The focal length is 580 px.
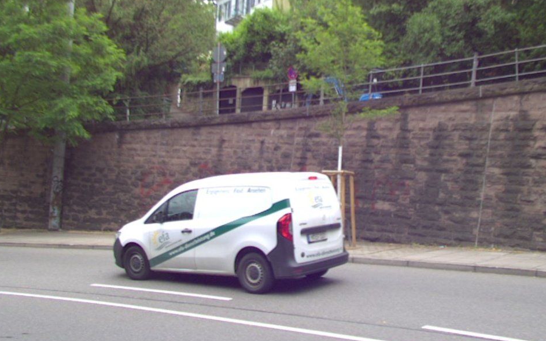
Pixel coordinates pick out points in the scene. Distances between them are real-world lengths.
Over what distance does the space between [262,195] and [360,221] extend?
1.70 m

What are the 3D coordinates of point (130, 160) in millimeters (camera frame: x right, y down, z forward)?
(-4882, -286, 20198)

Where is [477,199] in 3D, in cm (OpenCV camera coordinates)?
(504, 69, 1396)

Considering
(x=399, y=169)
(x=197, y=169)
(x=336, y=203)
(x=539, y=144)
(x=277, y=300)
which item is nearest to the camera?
(x=277, y=300)

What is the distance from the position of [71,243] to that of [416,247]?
9343 mm

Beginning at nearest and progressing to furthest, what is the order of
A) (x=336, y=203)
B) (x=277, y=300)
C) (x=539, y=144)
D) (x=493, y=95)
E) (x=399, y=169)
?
(x=277, y=300) → (x=336, y=203) → (x=539, y=144) → (x=493, y=95) → (x=399, y=169)

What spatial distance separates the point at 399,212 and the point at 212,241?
24.0ft

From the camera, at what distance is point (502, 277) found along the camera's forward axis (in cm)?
939

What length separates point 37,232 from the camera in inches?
818

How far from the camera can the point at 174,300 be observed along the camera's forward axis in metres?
8.45

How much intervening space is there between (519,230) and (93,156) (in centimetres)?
1439

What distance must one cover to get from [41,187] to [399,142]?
43.3 feet

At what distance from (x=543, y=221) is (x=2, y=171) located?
61.2ft

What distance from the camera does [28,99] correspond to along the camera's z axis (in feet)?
61.2

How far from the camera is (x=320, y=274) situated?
26.4 feet

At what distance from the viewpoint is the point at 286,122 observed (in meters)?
17.6

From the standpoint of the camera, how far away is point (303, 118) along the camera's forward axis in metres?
17.4

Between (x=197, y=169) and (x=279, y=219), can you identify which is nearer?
(x=279, y=219)

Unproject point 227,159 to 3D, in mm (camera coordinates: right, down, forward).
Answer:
(-1409, -329, 18482)

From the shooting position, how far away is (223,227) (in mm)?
8969

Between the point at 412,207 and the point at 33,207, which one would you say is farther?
the point at 33,207

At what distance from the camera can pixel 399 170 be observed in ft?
50.3
